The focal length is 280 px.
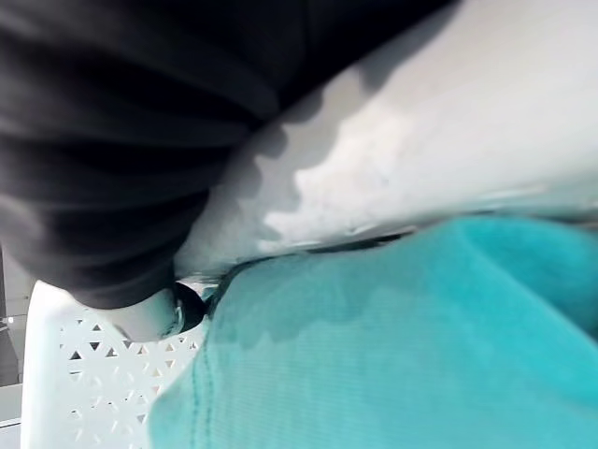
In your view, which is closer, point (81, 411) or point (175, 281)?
point (175, 281)

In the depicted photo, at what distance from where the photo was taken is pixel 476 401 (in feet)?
0.21

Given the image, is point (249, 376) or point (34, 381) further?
point (34, 381)

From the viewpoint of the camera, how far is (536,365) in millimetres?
66

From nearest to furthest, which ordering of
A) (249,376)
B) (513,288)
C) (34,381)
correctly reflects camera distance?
1. (513,288)
2. (249,376)
3. (34,381)

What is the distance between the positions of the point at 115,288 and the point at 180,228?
24 mm

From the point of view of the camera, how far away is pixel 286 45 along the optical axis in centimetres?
4.5

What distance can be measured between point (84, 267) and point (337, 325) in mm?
63

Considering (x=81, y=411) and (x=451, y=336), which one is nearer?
(x=451, y=336)

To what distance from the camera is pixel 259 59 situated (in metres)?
0.05

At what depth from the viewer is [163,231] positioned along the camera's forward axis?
2.68 inches

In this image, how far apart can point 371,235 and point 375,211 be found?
0.041ft

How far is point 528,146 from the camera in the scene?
0.147 ft

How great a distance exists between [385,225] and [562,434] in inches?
2.32

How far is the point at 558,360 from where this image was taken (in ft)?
0.20

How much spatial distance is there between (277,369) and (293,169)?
0.06m

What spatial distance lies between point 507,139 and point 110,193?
2.73 inches

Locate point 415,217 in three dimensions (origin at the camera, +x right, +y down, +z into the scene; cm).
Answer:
(2.9, -0.5, 6.7)

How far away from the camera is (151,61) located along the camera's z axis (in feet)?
0.13

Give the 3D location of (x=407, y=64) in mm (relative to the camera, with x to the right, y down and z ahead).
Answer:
(19, -29, 47)

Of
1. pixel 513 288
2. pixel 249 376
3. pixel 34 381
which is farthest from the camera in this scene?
pixel 34 381

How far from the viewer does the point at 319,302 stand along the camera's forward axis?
8.1cm

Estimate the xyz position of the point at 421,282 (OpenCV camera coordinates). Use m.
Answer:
(0.032, 0.011, 0.069)
